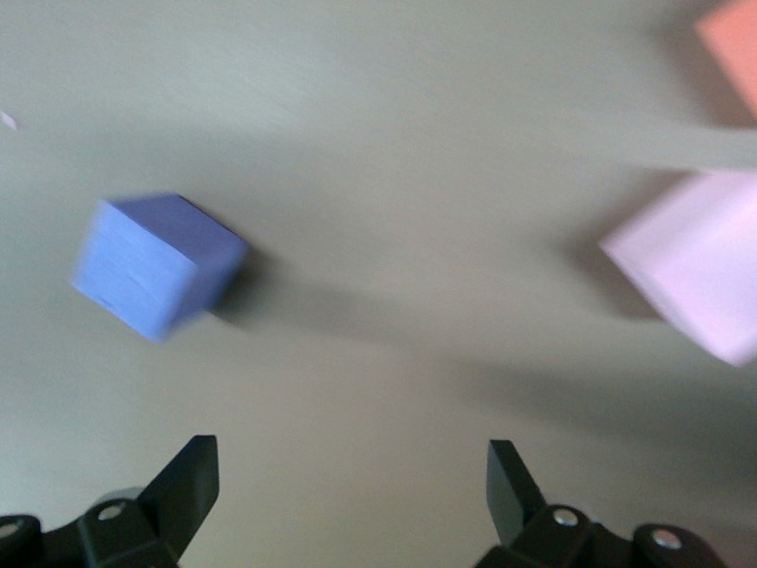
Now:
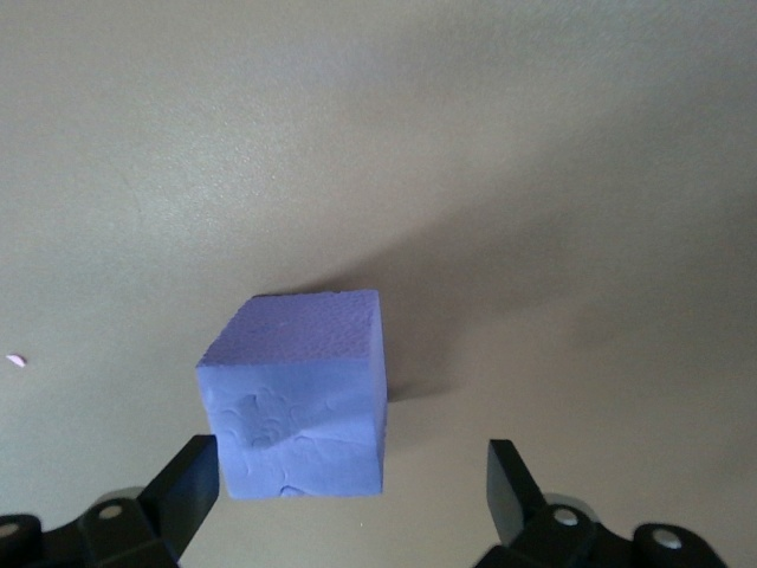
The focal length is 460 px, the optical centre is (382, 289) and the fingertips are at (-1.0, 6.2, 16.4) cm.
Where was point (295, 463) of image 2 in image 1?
[117, 288]
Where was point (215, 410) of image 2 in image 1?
[97, 229]
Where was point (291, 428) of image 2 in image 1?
[129, 269]
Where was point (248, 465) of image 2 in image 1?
[90, 269]
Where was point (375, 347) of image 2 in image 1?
[212, 267]
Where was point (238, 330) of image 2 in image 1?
[148, 203]
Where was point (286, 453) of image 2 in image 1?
[116, 280]
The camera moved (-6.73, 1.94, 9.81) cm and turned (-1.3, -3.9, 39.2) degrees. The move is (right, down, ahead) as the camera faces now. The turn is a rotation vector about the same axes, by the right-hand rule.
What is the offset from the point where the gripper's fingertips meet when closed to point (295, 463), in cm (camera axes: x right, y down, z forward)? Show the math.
Same point in image 1: (117, 288)
Lens distortion: small
Without the rotation = (117, 288) rotated by (1.3, 3.9, -39.2) degrees = (209, 430)
Parallax in x = 209 - 295 = -86 px
Pixels from centre = 209 - 382 = -173 px
Depth = (focal length × move right - pixels from centre × move ahead) / parallax = (460 × (-6.73) - (-173) × 9.81) / (-86) = (-3095.8 - (-1697.13)) / (-86) = -1398.67 / (-86) = 16.3 cm
Right of the camera = (x - centre x) × depth / focal length = (295 - 382) × 16.3 / 460 = -3.1 cm
Down from the camera = (y - centre y) × depth / focal length = (463 - 289) × 16.3 / 460 = 6.2 cm
Offset = (right, down, depth) - fingertips = (-3.1, 6.2, 16.3) - (-1.0, 6.2, 16.4) = (-2.1, 0.0, -0.1) cm
Between the fingers? maybe
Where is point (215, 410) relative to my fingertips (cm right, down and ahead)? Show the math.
Same point in image 1: (97, 229)
Lens distortion: small
Without the rotation = (97, 229) rotated by (1.3, 3.9, -39.2) degrees = (159, 398)
Parallax in x = 159 - 215 = -56 px
Pixels from centre = 159 - 382 = -223 px
Depth = (focal length × move right - pixels from centre × move ahead) / parallax = (460 × (-6.73) - (-223) × 9.81) / (-56) = (-3095.8 - (-2187.63)) / (-56) = -908.17 / (-56) = 16.2 cm
Right of the camera = (x - centre x) × depth / focal length = (215 - 382) × 16.2 / 460 = -5.9 cm
Down from the camera = (y - centre y) × depth / focal length = (410 - 289) × 16.2 / 460 = 4.3 cm
Offset = (right, down, depth) - fingertips = (-5.9, 4.3, 16.2) - (-1.0, 6.2, 16.4) = (-4.9, -1.9, -0.2) cm
Between the fingers? no
